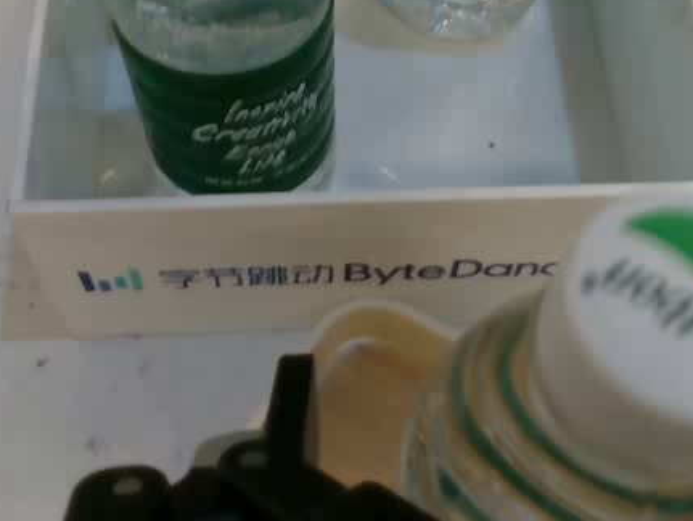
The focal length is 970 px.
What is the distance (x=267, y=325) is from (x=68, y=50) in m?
0.108

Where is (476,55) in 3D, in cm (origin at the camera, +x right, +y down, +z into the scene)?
(5.0, -7.9, 37.0)

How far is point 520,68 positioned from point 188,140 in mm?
152

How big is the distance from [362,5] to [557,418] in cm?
27.8

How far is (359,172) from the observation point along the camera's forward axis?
1.134ft

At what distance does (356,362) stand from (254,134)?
0.086 meters

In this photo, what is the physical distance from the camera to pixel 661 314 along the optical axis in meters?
0.117

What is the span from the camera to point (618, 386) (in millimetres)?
115

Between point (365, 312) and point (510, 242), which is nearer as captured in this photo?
point (510, 242)

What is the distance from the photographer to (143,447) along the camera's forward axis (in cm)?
30.1

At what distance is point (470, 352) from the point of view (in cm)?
16.1

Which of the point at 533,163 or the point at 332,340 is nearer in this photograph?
the point at 332,340

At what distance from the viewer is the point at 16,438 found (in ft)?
0.990

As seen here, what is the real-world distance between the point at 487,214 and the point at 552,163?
0.330ft

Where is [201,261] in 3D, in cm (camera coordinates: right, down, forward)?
(-4.1, 0.0, 27.4)

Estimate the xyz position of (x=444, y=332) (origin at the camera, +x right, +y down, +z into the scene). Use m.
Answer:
(0.030, 0.022, 0.298)

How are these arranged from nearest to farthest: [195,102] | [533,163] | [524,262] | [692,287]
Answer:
1. [692,287]
2. [195,102]
3. [524,262]
4. [533,163]

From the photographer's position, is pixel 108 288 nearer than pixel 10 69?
Yes

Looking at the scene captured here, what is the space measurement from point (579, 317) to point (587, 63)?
10.72 inches

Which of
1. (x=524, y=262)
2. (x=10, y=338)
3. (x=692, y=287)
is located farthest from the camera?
(x=10, y=338)

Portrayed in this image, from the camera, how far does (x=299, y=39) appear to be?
0.245 meters

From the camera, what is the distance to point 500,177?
1.132 feet

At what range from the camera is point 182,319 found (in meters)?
0.308
